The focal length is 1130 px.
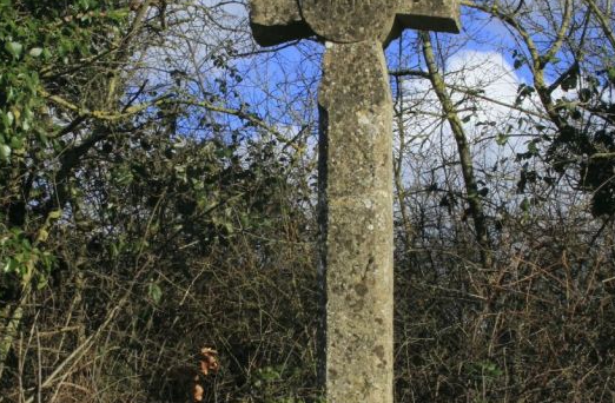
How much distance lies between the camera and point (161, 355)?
7.96 meters

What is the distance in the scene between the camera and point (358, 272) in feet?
17.1

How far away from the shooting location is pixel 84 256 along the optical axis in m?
8.19

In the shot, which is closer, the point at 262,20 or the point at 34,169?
the point at 262,20

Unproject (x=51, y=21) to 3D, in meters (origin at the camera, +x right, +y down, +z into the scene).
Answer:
(-1.68, -1.18, 7.40)

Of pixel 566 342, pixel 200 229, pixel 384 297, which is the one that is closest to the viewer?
pixel 384 297

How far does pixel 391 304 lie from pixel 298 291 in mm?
2990

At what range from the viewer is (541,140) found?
8352 mm

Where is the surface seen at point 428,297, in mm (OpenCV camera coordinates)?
(829, 659, 7721)

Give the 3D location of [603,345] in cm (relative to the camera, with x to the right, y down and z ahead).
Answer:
(190, 93, 721)

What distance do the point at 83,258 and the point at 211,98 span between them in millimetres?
1801

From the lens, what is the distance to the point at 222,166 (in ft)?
28.9

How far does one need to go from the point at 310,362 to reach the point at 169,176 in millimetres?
1846

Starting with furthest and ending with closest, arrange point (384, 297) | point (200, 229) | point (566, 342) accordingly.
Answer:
point (200, 229) → point (566, 342) → point (384, 297)

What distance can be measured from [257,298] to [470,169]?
79.7 inches

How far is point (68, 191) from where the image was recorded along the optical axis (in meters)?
8.30

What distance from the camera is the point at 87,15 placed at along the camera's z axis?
756 centimetres

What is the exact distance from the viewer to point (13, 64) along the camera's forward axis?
271 inches

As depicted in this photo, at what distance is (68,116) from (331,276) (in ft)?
13.4

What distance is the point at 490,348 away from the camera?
22.9 feet

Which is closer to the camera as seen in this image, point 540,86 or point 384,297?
point 384,297

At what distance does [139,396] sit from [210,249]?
136 cm

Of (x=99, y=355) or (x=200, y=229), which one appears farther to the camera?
(x=200, y=229)
